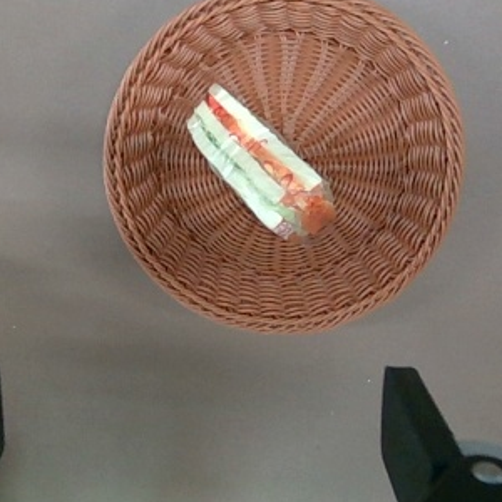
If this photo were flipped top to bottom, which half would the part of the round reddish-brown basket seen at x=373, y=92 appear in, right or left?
Right.
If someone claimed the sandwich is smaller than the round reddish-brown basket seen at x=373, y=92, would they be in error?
No.
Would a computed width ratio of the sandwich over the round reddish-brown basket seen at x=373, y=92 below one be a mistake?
No.
